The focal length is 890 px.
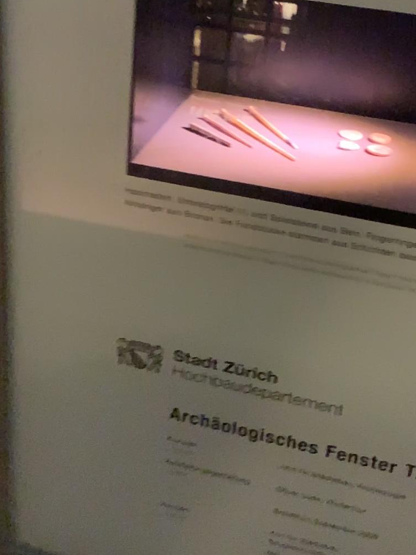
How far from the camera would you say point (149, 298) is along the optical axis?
2.40 ft

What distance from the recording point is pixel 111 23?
61 centimetres

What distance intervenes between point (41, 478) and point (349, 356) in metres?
0.33

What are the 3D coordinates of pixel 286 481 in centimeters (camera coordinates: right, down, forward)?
(7, 17, 79)

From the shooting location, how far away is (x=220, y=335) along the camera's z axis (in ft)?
2.39

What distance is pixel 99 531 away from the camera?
0.88 m

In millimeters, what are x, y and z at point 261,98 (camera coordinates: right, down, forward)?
(53, -176, 864)

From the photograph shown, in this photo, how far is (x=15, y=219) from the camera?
2.35ft

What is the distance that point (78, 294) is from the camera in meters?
0.74

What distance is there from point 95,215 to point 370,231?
0.21 m

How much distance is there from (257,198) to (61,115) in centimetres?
16

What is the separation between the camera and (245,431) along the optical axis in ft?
2.53

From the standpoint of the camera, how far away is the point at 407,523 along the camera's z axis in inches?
30.7

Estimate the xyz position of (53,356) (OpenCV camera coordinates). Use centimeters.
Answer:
(-13, 7, 78)

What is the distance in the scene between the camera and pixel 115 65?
0.63 metres
